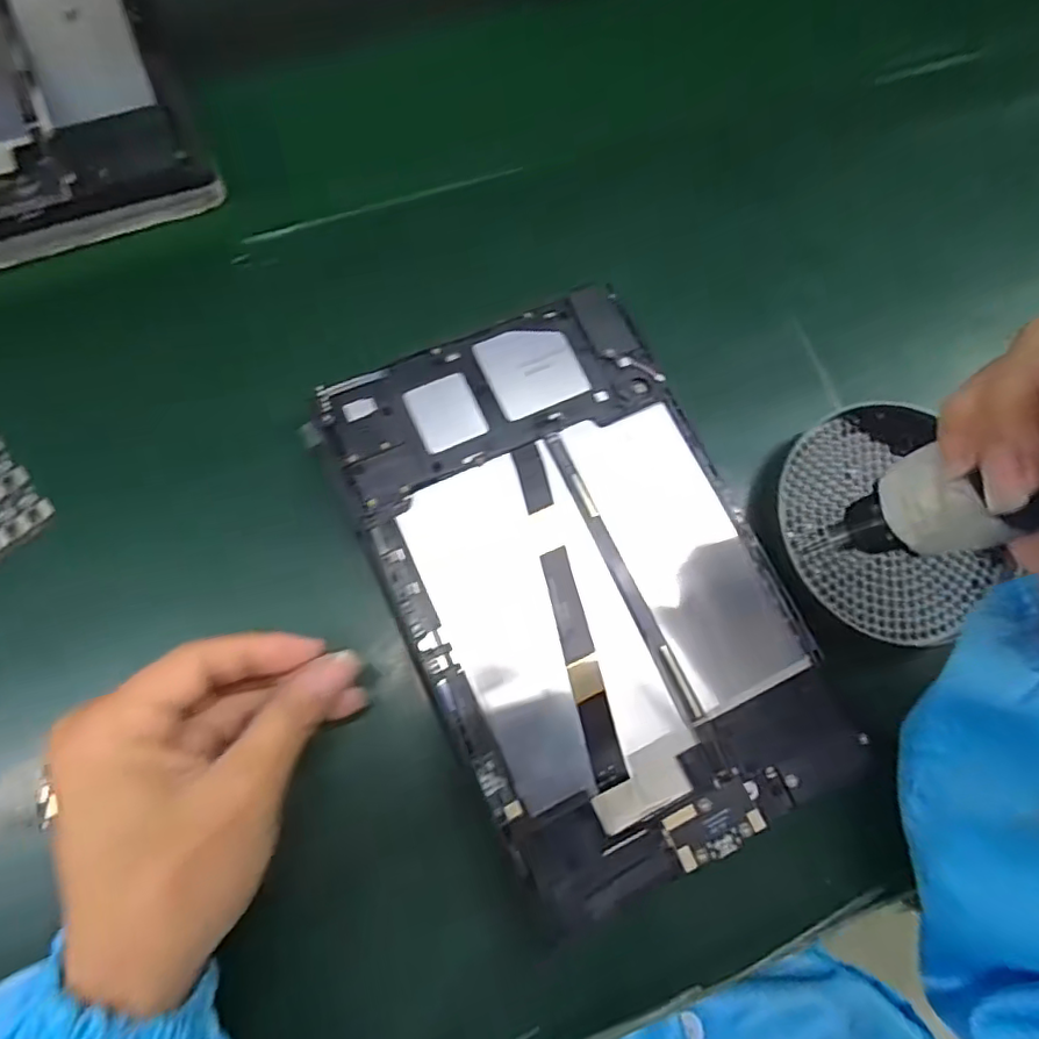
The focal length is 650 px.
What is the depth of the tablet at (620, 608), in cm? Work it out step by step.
Edge pixels: (455, 339), (724, 857)
Actual size ≈ 24.9 cm
Apparent size = √((724 - 455)² + (857 - 339)²) = 584 px
Depth = focal length · actual size / apparent size = 650 · 24.9 / 584 = 27.7 cm
